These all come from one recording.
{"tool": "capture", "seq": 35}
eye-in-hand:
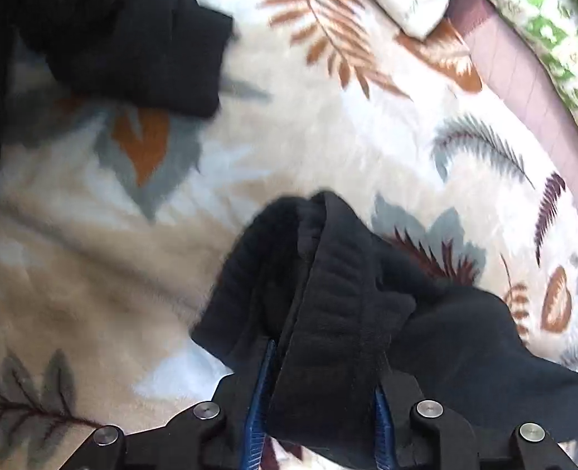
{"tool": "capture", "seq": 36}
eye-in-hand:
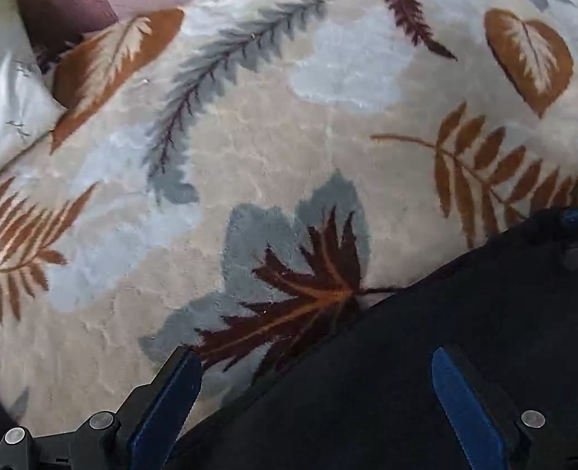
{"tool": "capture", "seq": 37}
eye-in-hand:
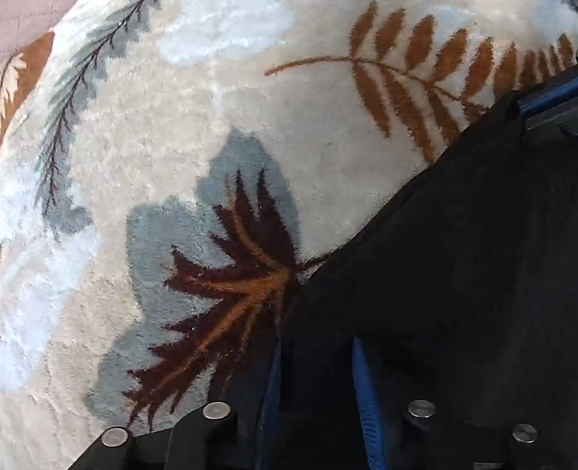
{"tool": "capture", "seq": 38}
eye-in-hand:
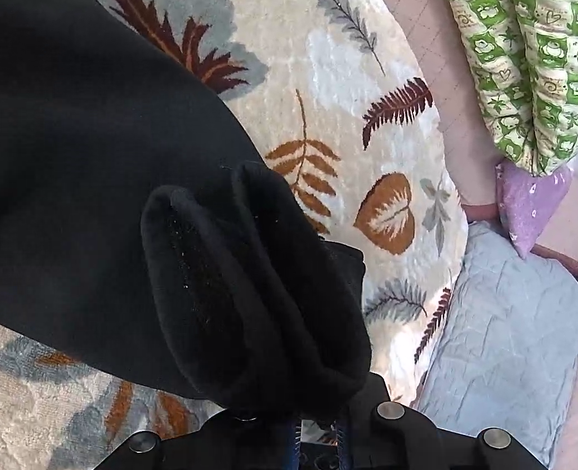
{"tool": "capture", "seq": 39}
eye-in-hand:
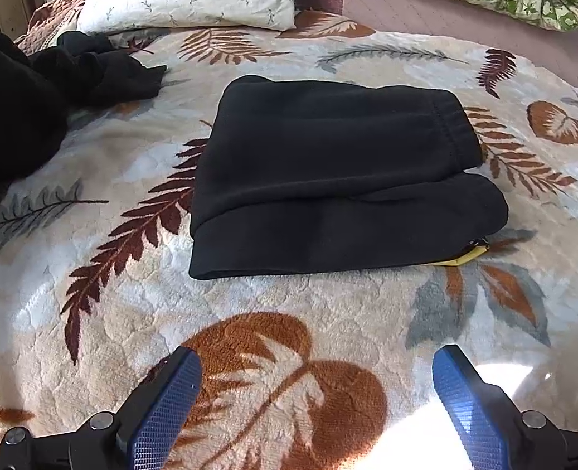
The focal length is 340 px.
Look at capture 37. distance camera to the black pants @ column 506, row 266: 123 mm
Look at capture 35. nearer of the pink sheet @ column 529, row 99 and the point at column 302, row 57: the point at column 302, row 57
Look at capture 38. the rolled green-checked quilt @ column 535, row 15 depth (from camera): 262 mm
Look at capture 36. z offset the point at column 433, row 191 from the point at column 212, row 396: 37 mm
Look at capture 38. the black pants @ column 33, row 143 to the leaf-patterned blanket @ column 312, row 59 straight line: 248 mm
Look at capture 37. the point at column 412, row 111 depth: 166 mm
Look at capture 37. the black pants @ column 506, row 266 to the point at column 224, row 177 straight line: 139 mm
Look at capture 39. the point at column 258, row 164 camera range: 248 mm
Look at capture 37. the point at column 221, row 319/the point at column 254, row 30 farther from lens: the point at column 254, row 30
